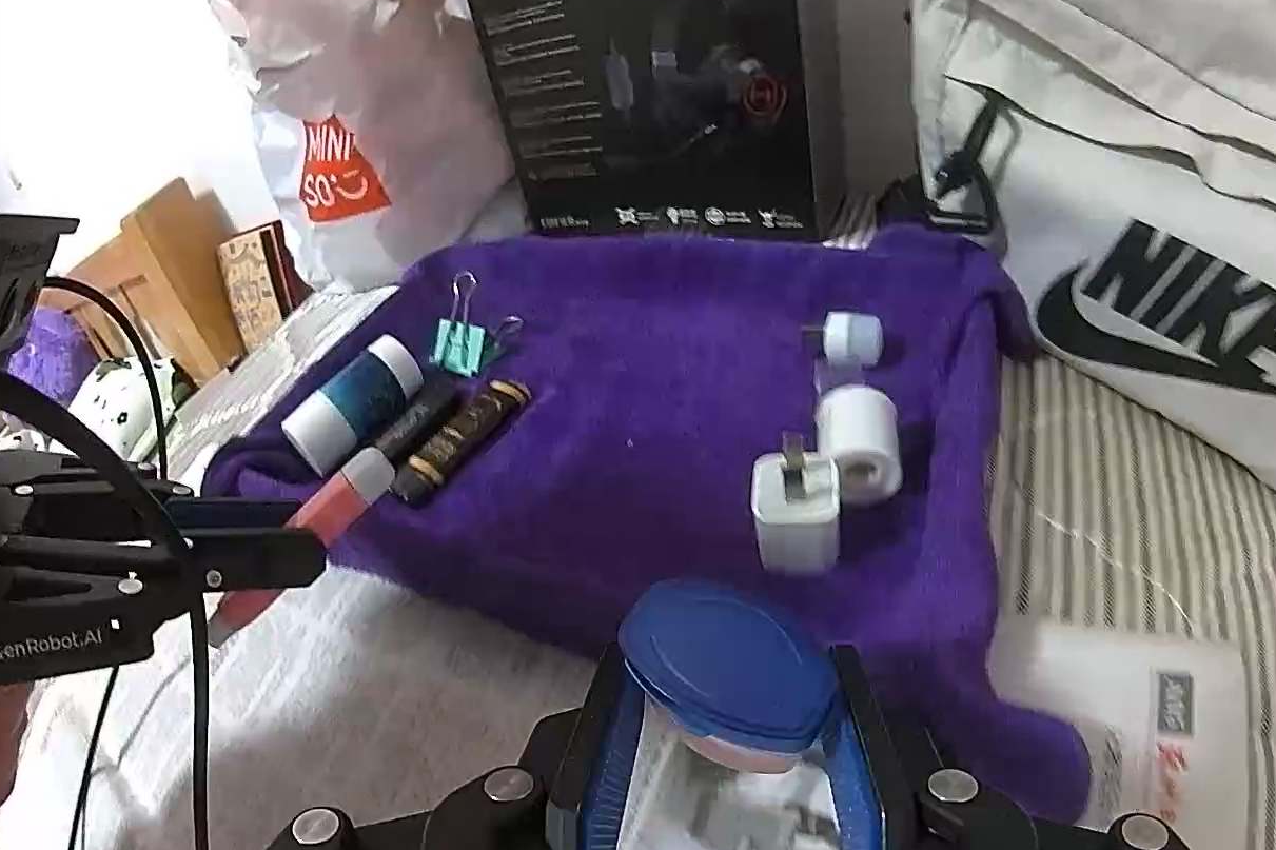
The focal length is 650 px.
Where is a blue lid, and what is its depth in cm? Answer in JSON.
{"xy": [731, 667], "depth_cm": 9.9}
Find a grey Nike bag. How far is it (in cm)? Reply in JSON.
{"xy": [1258, 225], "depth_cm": 15.7}
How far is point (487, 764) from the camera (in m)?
0.183
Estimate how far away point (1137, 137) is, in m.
0.185
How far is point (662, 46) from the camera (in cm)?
29.9
